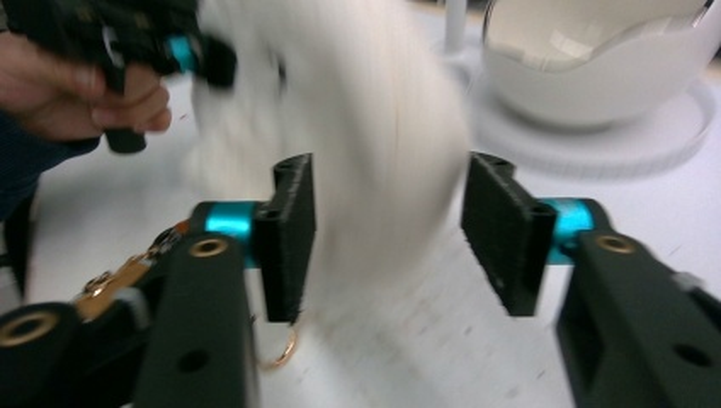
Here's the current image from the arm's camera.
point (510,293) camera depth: 89 millimeters.
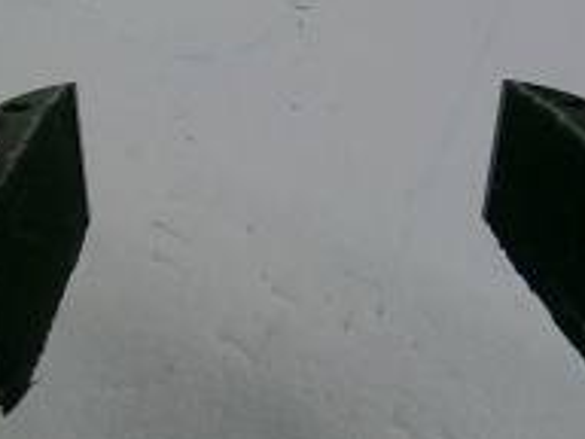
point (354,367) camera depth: 167 millimeters.
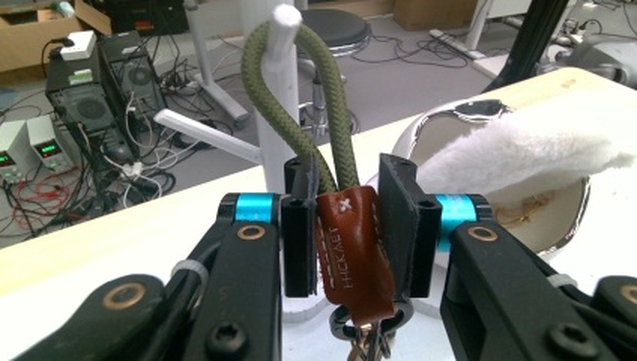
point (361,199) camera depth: 102 millimeters.
